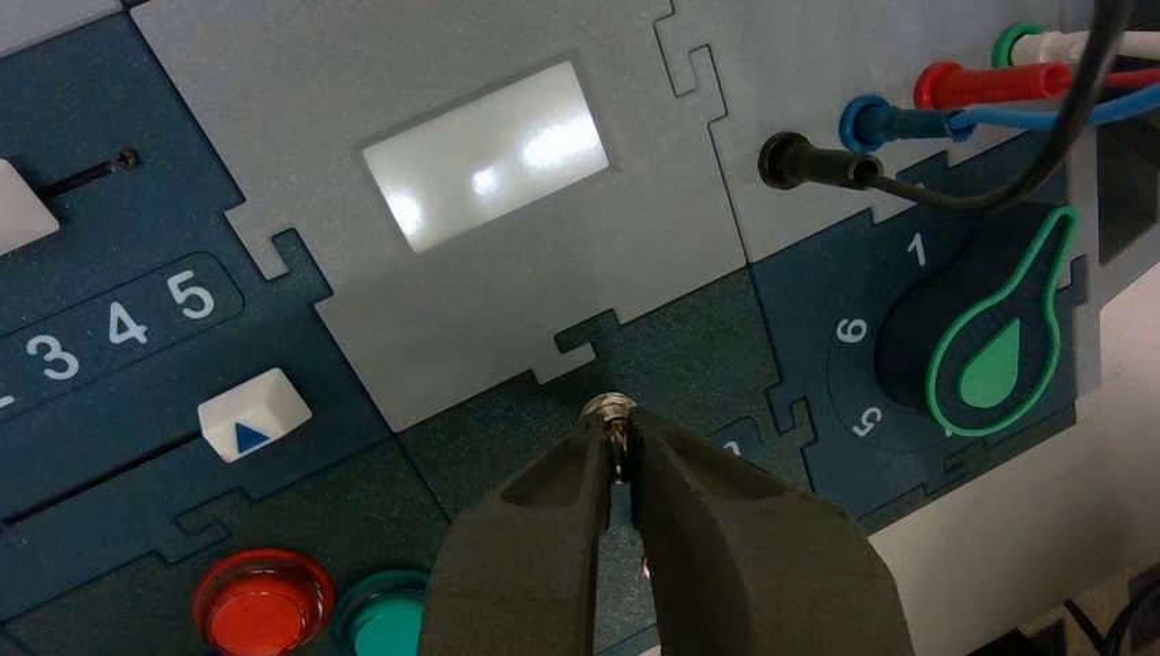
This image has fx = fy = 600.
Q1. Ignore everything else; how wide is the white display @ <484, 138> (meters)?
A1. 0.024 meters.

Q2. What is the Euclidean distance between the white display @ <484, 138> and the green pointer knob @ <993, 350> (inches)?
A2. 5.6 inches.

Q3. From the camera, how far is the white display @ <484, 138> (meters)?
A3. 0.128 meters.

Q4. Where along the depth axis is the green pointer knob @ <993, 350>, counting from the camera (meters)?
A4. 0.156 meters.

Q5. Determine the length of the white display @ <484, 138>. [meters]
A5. 0.049 meters.

